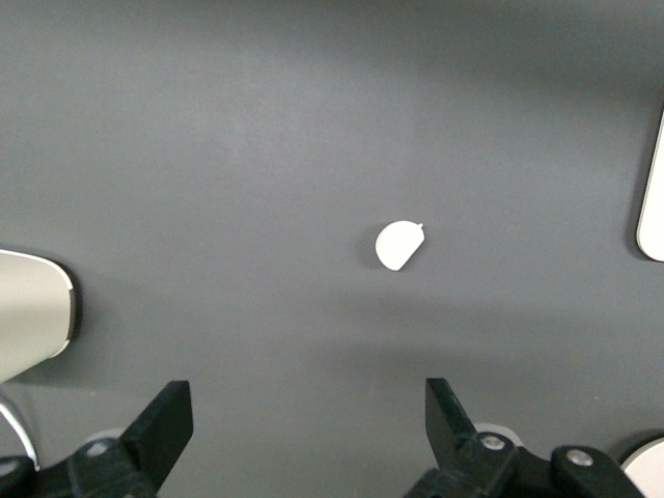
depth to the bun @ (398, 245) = 486 mm.
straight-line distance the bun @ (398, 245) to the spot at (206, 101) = 295 mm.
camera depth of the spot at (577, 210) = 506 mm.
